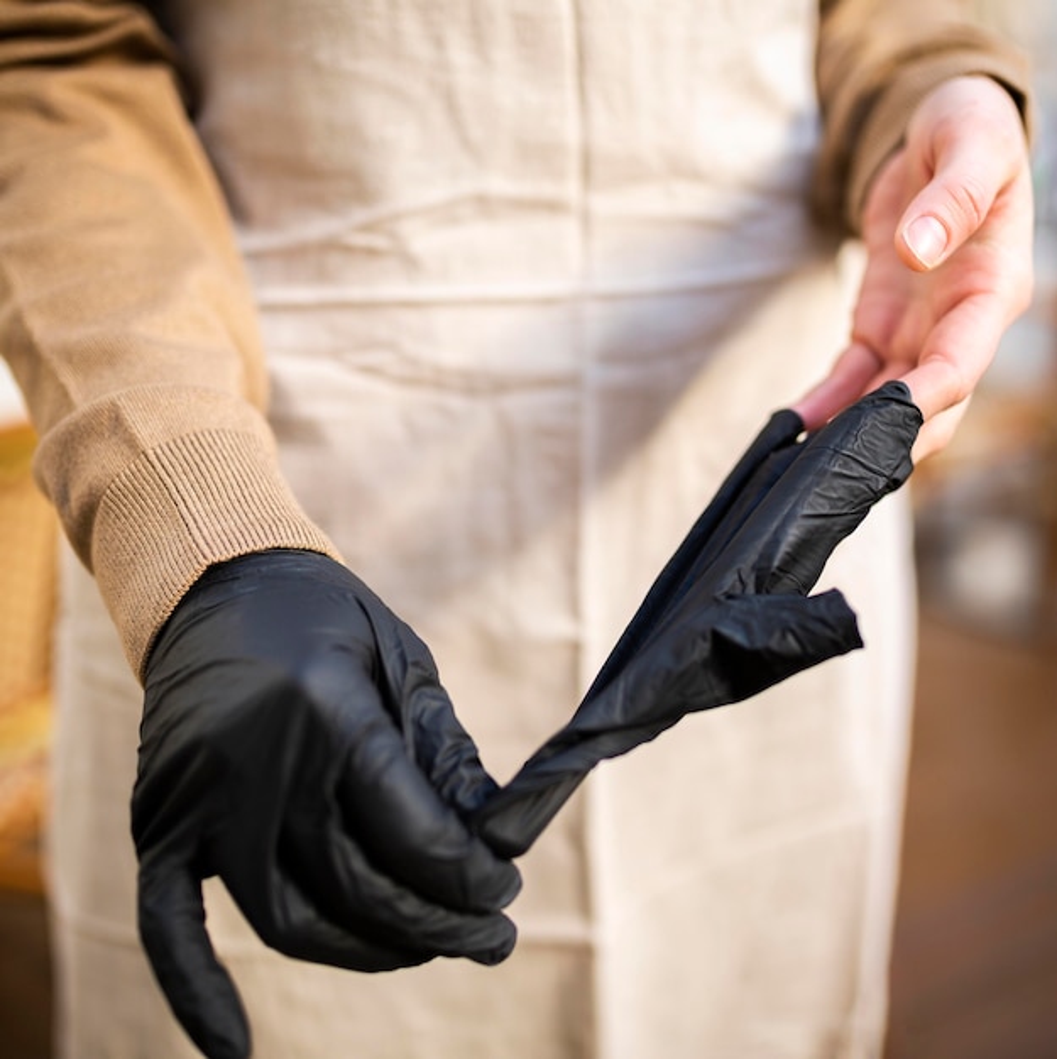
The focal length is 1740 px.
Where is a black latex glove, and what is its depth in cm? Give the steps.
Position in the image: (728, 599)
Endpoints: (501, 850), (907, 389)
Apparent size = √((907 - 501)² + (850 - 389)²) = 614 px
True size ≈ 20.0 cm
Depth = focal length · true size / apparent size = 1740 · 20.0 / 614 = 56.7 cm
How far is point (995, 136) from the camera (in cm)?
66.6
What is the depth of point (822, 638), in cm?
53.7
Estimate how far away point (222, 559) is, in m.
0.570
